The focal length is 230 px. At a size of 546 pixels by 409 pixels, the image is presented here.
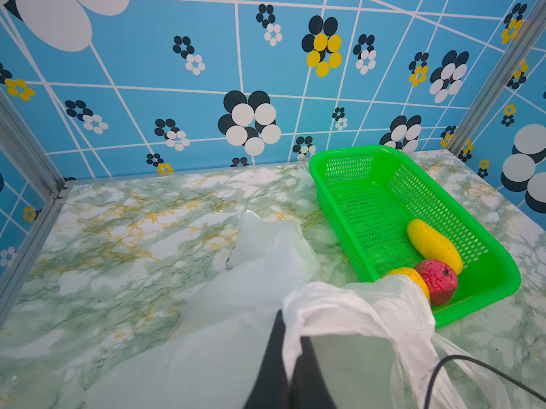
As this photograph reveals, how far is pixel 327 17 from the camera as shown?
0.453 meters

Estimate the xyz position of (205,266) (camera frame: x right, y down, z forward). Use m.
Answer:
(-0.121, 0.104, 0.438)

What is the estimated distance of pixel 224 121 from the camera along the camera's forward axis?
0.563 m

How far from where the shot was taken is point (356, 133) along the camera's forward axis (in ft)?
2.207

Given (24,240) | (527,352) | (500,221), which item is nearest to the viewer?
(527,352)

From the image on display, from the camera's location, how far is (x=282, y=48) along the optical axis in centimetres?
47.9

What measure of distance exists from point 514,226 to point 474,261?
26.4 cm

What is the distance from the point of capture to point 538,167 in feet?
1.877

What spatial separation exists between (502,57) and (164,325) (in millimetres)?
1017

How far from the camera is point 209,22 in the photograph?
1.396 ft

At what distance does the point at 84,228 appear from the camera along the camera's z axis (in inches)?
18.75

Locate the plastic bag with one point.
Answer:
(265, 269)

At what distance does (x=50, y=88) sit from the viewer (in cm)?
45.0

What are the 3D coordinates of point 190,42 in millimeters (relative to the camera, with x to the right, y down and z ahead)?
(-160, -298, 440)

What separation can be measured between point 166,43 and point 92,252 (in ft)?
1.276

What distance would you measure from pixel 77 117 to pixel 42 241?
0.236 metres

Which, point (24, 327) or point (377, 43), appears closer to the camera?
point (24, 327)

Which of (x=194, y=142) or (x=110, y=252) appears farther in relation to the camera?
(x=194, y=142)
